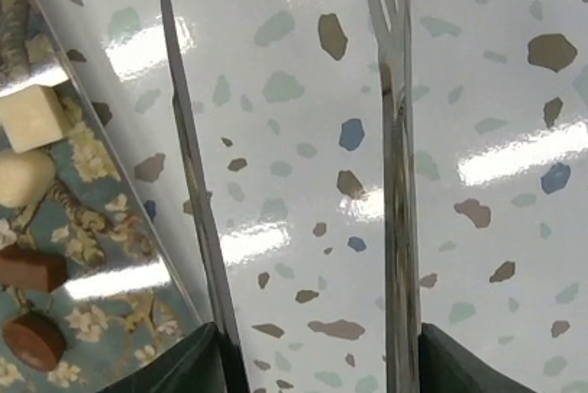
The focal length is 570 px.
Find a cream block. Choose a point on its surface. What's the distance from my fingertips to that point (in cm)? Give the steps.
Where the fingertips would meet: at (318, 335), depth ≈ 14.9 cm
Cream block: at (31, 113), depth ≈ 27.2 cm
Ahead = object depth − fingertip depth = 27.2 − 14.9 = 12.3 cm
Right of the fingertips ≈ -14.0 cm
Down from the fingertips ≈ -9.1 cm
Distance = √(ahead² + right² + down²) = √(12.3² + (-14.0)² + (-9.1)²) = 20.7 cm
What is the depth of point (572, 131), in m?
0.26
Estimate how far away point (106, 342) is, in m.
0.34
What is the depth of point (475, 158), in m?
0.28
